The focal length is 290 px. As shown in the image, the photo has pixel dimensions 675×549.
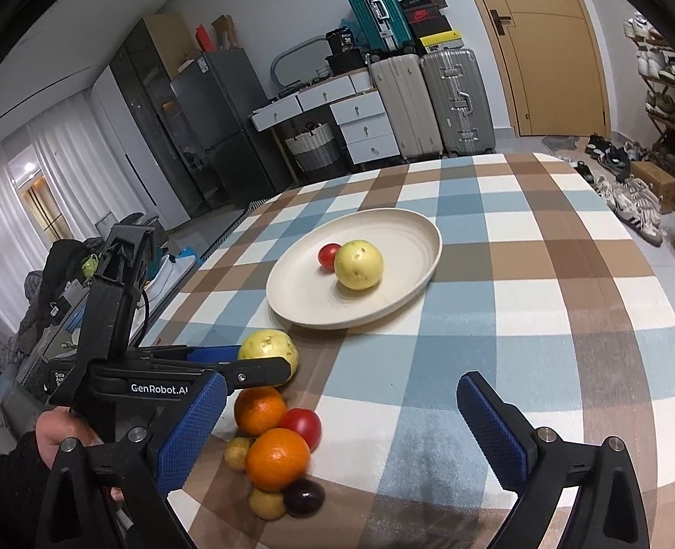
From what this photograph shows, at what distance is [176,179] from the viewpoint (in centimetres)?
297.5

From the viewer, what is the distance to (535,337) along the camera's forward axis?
19.5cm

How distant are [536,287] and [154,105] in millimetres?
3668

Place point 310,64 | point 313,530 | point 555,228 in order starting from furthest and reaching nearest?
1. point 310,64
2. point 555,228
3. point 313,530

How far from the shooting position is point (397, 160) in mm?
2002

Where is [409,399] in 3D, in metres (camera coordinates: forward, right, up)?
(0.202, 0.056, -0.096)

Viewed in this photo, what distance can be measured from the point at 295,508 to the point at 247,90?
2841 millimetres

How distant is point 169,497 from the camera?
0.18 m

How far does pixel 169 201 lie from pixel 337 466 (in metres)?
3.87

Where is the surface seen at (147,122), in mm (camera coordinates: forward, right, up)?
(2503, -2249, 1864)

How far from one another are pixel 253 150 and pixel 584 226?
250.0 cm

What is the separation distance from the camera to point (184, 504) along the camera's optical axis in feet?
0.57

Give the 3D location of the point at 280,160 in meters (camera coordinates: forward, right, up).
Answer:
(2.491, -0.528, 1.067)

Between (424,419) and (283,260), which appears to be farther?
(283,260)

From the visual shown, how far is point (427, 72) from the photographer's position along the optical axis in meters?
1.51

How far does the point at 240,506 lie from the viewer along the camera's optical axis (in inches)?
6.55

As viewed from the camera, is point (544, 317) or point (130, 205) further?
point (130, 205)

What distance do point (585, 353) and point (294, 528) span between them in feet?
0.87

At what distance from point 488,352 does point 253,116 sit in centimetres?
249.2

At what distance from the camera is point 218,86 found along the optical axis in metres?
1.91

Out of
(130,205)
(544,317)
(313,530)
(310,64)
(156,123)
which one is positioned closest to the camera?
(313,530)

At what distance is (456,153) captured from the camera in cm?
176.3
